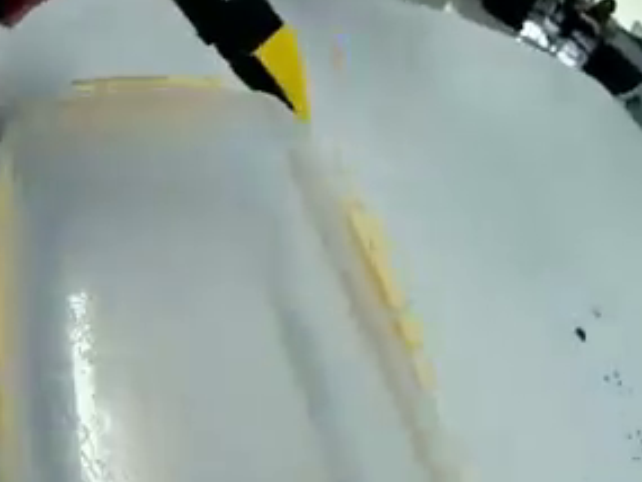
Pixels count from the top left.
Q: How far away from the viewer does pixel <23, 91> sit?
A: 9.7 in
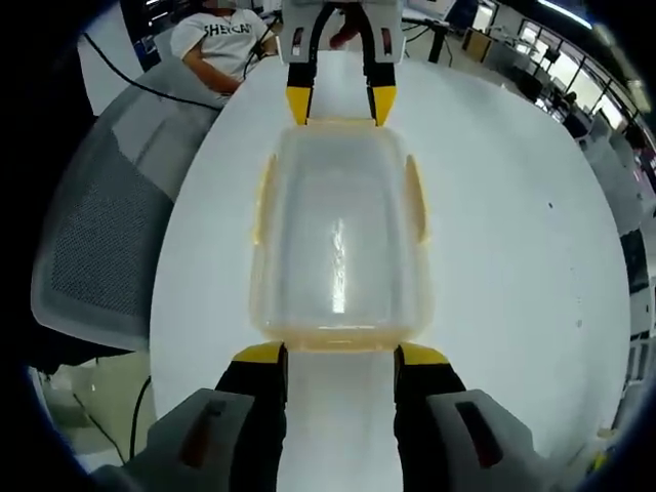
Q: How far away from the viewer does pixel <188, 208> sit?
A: 8.9 in
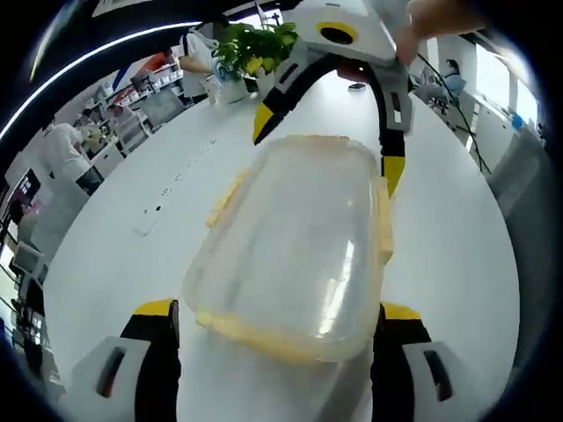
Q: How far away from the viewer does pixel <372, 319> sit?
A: 3.0 in
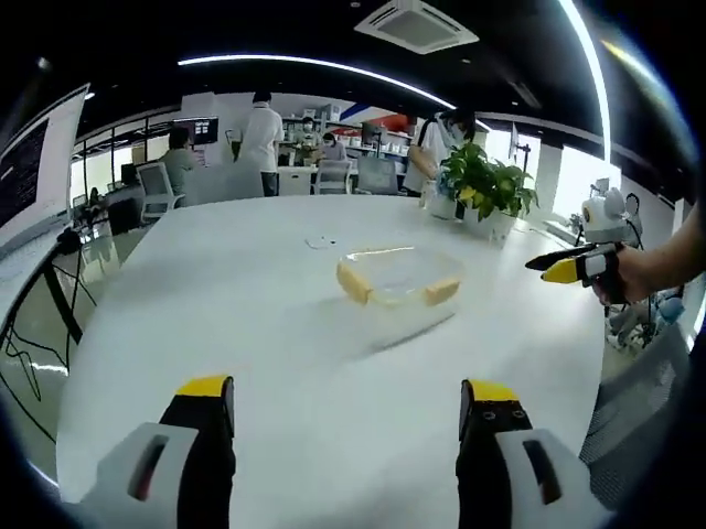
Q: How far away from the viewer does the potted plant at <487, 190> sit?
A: 25.7 in
